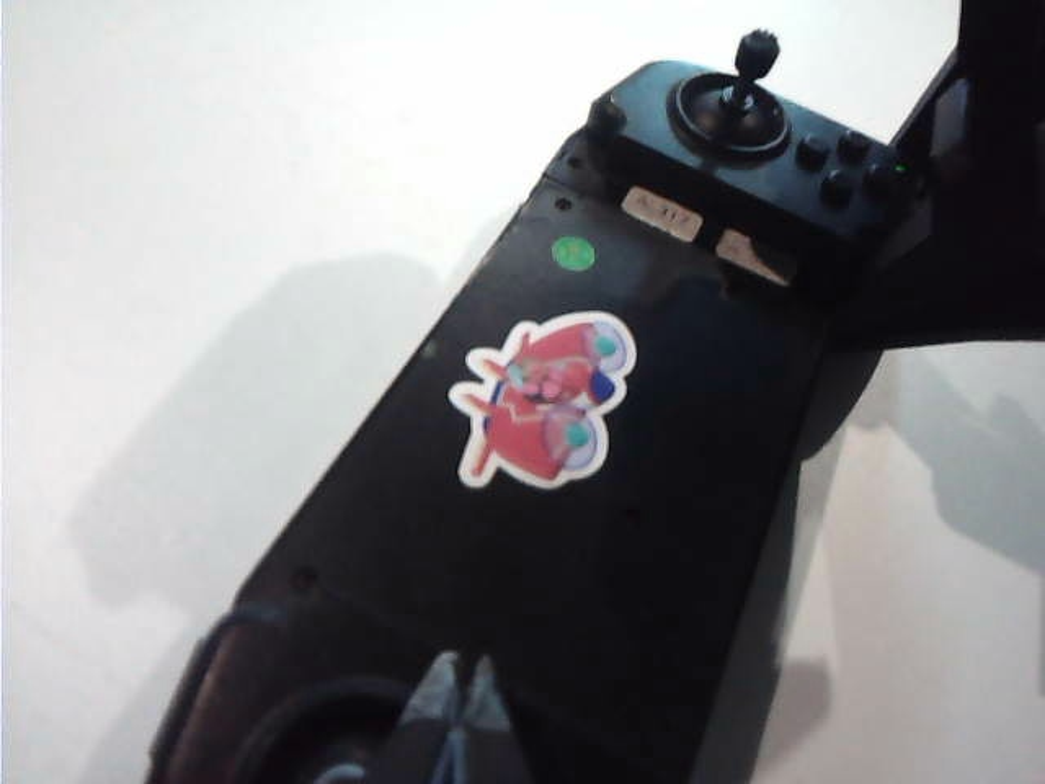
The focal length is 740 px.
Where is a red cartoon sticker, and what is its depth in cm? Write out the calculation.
Pixel: (542, 400)
Endpoints: (449, 400), (622, 400)
Apparent size = 622 - 449 = 173 px
Physical size ≈ 3.5 cm
Depth = focal length · physical size / apparent size = 740 · 3.5 / 173 = 15.0 cm
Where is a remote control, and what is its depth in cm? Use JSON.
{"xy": [637, 492], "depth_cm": 14.2}
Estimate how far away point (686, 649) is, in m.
0.128
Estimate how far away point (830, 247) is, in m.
0.174
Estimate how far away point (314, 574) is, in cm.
12.5
